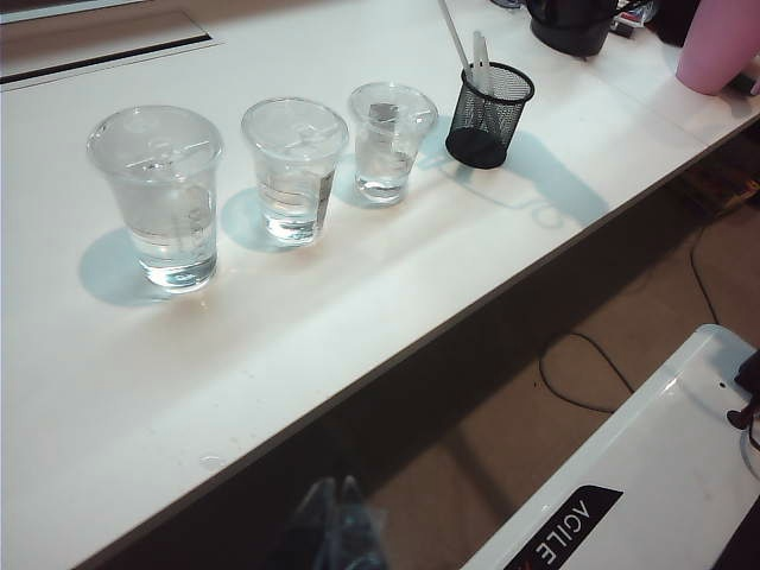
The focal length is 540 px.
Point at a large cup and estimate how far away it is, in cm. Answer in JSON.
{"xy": [160, 196], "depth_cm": 40.5}
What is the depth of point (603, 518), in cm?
44.3
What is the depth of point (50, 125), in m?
0.623
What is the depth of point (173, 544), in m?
0.986
